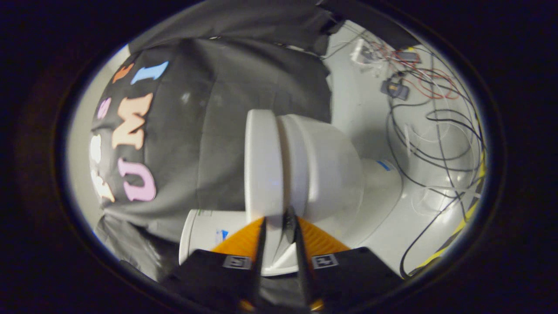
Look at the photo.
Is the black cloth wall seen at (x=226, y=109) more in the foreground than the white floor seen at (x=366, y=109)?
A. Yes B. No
B
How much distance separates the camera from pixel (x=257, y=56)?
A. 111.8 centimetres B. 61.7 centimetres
B
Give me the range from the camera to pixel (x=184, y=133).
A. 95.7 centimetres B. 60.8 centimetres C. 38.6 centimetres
B
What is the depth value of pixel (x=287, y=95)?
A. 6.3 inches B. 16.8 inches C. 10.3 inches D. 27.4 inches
D
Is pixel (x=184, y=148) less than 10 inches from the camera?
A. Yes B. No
B
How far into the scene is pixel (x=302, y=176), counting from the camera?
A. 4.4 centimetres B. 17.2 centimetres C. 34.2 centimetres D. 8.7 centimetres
B
